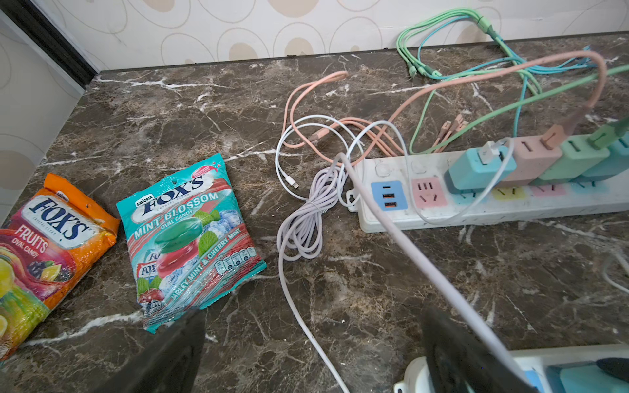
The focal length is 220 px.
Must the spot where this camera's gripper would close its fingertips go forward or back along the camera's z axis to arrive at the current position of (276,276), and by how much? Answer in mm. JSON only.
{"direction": "forward", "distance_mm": 146}

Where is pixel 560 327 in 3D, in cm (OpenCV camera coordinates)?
(23.3, 11.5, 20.5)

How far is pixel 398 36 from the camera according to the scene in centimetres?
42.1

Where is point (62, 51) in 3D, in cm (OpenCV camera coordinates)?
(-45.1, -24.7, 39.8)

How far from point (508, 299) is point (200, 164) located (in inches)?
14.73

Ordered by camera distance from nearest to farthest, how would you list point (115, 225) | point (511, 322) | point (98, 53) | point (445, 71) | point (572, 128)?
point (572, 128) → point (511, 322) → point (115, 225) → point (445, 71) → point (98, 53)

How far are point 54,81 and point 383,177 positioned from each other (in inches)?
24.17

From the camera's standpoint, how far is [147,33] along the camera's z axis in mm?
403

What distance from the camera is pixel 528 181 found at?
226mm

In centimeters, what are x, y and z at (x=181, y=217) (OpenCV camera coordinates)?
(-14.5, 2.2, 24.4)

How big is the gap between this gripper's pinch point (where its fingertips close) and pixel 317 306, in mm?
141

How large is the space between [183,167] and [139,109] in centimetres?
15.5

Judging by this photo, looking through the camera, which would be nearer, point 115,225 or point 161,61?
point 115,225

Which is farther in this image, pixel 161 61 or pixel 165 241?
pixel 161 61

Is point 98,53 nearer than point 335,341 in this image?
No

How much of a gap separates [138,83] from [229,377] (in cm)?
46.6

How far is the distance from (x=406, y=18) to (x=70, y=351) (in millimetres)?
635

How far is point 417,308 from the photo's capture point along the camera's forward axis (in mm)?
218

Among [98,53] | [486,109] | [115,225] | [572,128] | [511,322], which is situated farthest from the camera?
[98,53]

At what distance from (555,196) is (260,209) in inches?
12.71

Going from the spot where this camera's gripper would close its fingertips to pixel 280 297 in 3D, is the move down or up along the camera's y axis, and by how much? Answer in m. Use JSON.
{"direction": "down", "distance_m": 0.048}

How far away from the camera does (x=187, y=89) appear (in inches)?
15.08

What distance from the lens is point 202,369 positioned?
0.206 meters

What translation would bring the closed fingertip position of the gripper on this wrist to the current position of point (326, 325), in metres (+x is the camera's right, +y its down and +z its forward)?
(0.016, 0.068, 0.123)

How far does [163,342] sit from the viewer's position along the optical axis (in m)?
0.073

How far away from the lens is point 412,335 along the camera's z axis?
0.686 feet

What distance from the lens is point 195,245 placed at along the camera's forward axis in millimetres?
226
